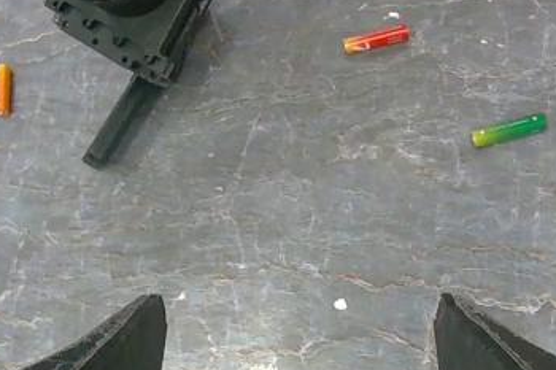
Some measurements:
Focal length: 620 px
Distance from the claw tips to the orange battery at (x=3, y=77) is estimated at 41.8cm.
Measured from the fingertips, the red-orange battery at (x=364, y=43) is 29.9cm away.
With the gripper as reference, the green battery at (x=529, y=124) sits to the right.
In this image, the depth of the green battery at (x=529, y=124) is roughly 36.1cm.
